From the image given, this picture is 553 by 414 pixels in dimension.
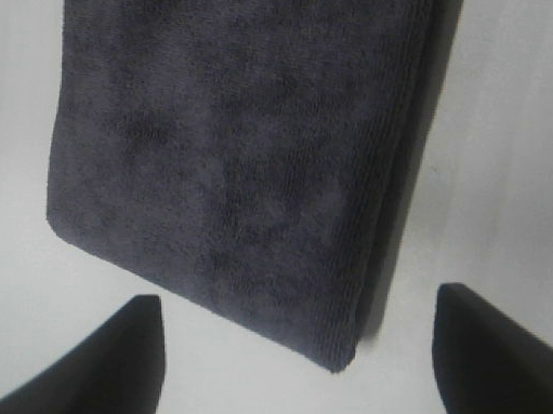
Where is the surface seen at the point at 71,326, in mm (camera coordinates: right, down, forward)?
(-98, 57, 266)

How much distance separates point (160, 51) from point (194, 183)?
49 mm

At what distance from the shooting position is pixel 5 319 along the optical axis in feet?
0.95

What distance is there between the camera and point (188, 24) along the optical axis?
0.616ft

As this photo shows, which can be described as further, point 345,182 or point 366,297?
point 366,297

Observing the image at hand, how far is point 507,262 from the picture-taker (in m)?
0.15

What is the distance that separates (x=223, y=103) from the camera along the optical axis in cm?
18.4

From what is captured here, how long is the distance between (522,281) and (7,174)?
9.10 inches

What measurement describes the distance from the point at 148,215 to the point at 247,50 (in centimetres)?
7.6

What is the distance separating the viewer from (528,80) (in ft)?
0.48

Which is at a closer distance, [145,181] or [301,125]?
[301,125]

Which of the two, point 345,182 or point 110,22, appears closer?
point 345,182

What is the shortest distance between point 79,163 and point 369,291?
0.13 m

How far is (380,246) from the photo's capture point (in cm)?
17.2

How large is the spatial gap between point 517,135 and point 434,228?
3.6 centimetres

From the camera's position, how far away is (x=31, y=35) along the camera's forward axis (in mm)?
241

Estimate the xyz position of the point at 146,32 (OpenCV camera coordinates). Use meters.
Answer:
(-0.047, -0.064, 0.198)

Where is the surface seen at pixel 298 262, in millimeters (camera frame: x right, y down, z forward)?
(7, 17, 171)

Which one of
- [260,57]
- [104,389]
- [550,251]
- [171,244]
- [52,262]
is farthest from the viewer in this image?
[52,262]

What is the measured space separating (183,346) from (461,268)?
0.12m

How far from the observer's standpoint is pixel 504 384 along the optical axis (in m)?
0.09

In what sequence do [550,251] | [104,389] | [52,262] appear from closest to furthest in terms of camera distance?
1. [104,389]
2. [550,251]
3. [52,262]

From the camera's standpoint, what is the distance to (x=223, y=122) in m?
0.18
